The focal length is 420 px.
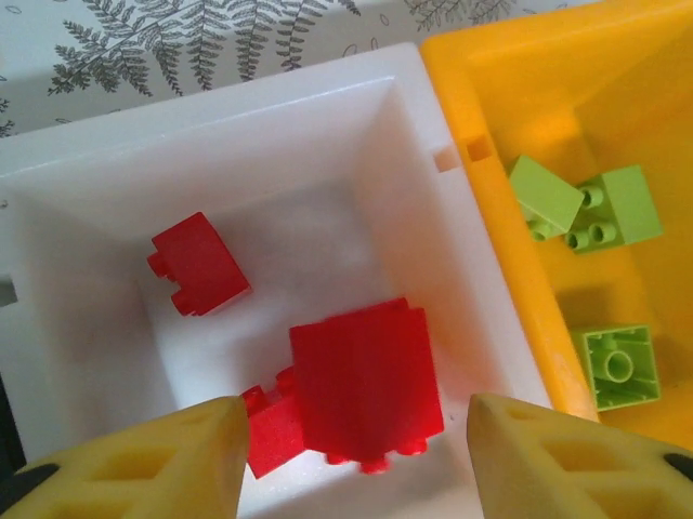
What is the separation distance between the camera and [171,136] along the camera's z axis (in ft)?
0.343

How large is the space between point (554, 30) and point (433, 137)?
2.05 inches

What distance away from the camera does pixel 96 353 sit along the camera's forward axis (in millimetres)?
113

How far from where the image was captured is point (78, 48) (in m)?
0.179

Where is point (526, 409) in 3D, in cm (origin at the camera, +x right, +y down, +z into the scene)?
(3.4, 2.9, 8.1)

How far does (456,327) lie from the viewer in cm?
12.7

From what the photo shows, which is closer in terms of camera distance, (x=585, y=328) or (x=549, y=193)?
(x=549, y=193)

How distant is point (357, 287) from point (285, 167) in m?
0.062

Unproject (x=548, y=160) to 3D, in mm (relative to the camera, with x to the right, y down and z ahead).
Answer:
(96, -48, 203)

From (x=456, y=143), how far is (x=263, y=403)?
104 mm

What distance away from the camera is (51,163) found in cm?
9.9

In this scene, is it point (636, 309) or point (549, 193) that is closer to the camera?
point (549, 193)

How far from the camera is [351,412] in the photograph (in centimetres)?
12.3

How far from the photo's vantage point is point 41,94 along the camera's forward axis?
0.175m

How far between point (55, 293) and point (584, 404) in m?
0.137

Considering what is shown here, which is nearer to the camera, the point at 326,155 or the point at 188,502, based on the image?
the point at 188,502

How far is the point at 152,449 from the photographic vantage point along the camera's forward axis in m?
0.071

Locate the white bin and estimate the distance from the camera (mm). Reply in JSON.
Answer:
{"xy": [217, 108], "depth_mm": 106}
